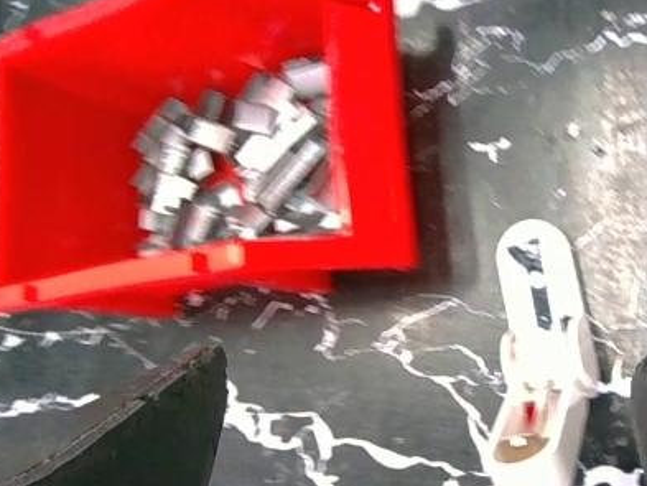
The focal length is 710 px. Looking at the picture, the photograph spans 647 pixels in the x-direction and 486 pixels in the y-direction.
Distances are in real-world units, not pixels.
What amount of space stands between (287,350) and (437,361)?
0.074m

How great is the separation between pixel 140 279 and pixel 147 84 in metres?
0.127

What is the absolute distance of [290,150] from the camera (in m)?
0.323

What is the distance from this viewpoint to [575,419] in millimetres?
212

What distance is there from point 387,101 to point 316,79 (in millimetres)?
56

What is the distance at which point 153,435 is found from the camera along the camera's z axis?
0.116 metres

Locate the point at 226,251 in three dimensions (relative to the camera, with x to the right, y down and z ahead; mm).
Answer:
(-32, 3, 250)

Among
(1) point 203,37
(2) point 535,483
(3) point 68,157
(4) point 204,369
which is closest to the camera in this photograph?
(4) point 204,369

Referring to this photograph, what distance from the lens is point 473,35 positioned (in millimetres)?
296

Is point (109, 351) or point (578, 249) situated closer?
point (578, 249)

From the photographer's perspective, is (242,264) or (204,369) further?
(242,264)

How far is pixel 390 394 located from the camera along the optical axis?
291mm

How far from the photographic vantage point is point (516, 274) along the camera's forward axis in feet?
0.872

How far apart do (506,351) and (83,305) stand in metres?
0.181

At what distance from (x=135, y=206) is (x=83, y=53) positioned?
0.279ft

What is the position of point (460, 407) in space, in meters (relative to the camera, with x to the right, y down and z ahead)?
(0.054, 0.065, 0.273)

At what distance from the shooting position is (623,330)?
0.795ft

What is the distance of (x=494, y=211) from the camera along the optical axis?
0.912 feet

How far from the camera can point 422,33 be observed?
0.310 meters

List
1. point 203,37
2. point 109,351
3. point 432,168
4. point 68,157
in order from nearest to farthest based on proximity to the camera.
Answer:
point 432,168 → point 203,37 → point 68,157 → point 109,351

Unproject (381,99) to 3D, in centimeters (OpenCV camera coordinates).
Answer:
(2.3, -5.5, 27.8)

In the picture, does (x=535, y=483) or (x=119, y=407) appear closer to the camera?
(x=119, y=407)
